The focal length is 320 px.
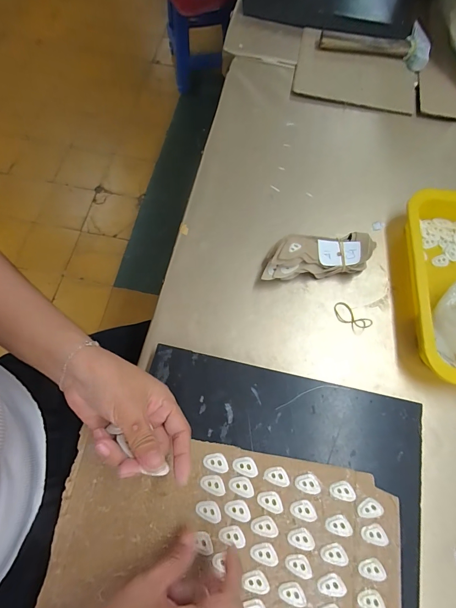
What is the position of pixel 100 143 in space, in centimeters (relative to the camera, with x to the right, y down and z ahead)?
(-50.8, -64.1, 129.9)

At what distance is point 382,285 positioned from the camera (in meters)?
0.42

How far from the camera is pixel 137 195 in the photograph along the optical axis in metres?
1.32

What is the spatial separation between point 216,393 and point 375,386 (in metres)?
0.19

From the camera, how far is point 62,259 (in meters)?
1.24

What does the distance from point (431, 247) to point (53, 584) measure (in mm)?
573

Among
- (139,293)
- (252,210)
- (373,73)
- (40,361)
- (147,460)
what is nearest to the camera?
(147,460)

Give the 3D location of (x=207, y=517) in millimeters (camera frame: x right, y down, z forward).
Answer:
(-20, 205, 303)

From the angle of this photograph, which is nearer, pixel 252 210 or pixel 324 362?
pixel 324 362

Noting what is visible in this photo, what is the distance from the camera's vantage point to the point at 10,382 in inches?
13.22

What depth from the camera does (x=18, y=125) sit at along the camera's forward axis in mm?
1423

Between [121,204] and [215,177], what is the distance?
3.107ft

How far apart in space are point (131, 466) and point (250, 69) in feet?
2.05

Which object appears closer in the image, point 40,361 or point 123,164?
point 40,361

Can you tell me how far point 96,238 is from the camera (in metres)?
1.26

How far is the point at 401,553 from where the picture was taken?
0.984 feet

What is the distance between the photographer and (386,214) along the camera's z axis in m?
0.47

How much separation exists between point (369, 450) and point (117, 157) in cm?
133.9

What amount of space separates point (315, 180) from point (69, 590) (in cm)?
55.9

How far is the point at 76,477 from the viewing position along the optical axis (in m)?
0.31

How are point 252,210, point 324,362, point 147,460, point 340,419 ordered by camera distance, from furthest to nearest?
point 252,210, point 324,362, point 340,419, point 147,460

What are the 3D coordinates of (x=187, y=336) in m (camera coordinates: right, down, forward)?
(-0.050, 0.040, 0.395)

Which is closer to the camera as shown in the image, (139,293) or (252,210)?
(252,210)
